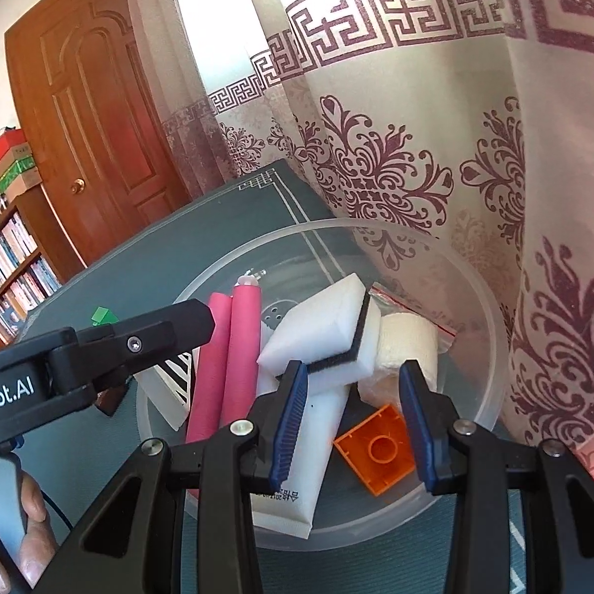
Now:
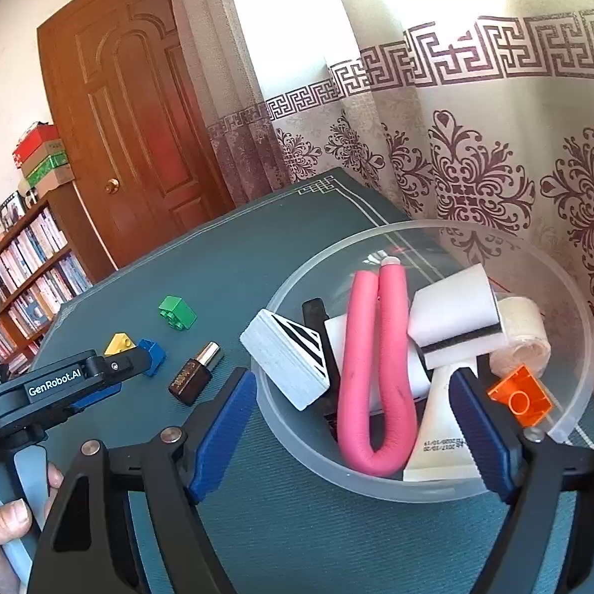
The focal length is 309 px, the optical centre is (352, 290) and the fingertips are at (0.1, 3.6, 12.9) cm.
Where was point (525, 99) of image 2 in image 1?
[429, 70]
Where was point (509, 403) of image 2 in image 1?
[368, 449]
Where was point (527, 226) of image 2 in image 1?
[442, 222]
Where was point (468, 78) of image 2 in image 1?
[347, 53]
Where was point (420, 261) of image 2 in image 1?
[330, 265]
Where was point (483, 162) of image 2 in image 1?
[377, 151]
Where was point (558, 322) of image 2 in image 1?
[477, 337]
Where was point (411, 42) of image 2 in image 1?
[290, 24]
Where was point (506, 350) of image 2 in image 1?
[369, 381]
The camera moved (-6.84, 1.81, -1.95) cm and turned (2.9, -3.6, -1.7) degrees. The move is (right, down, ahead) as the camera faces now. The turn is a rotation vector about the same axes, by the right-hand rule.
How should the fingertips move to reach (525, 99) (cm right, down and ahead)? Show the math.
Match in image 1: (429, 70)
Lens distortion: too large to triangulate
Depth ≈ 16.8 cm
Right of the camera ≈ 12.7 cm
Down from the camera ≈ -14.0 cm
Offset = (right, down, depth) - fingertips = (12.7, -14.0, 16.8) - (0.1, 3.6, 12.9) = (12.6, -17.6, 3.9) cm
Would closing now pinch that exact spot? no
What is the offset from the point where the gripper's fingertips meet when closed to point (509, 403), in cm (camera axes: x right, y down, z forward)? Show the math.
Match in image 1: (368, 449)
Lens distortion: too large to triangulate
Depth ≈ 13.7 cm
Right of the camera ≈ 8.1 cm
Down from the camera ≈ 5.8 cm
Offset = (right, down, depth) - fingertips = (8.1, 5.8, 13.7) - (0.1, 3.6, 12.9) = (8.0, 2.2, 0.8) cm
Would closing now pinch that exact spot? no
